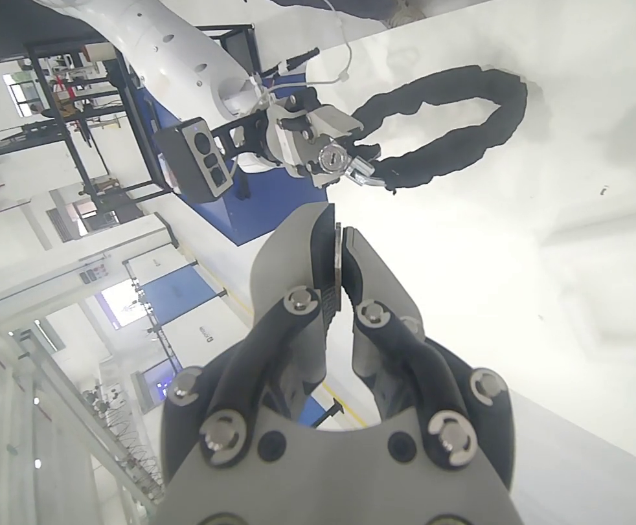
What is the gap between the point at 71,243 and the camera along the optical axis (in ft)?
18.945

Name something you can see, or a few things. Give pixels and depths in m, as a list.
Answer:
- key (338, 259): 0.120 m
- keyhole (330, 155): 0.221 m
- lock (456, 116): 0.394 m

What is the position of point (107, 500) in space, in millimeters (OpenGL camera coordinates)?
(-3491, -3936, -5376)

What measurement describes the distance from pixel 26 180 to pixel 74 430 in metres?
4.290

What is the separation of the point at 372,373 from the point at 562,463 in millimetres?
1888

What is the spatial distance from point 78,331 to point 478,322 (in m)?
7.248

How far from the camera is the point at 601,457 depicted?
1.167m

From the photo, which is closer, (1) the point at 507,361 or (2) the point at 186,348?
(1) the point at 507,361

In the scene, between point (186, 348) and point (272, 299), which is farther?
point (186, 348)

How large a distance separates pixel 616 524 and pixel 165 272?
614.7 centimetres

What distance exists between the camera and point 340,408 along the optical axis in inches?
127.33

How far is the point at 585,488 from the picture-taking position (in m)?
1.307

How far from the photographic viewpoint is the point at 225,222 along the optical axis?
0.879m

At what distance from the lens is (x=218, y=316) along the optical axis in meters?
4.672

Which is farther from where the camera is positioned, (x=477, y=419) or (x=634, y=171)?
(x=634, y=171)

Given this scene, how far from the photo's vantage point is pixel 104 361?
19.990 ft

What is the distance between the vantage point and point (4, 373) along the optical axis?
5093 mm

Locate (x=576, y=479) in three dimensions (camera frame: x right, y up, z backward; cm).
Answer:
(116.6, -99.3, -132.2)
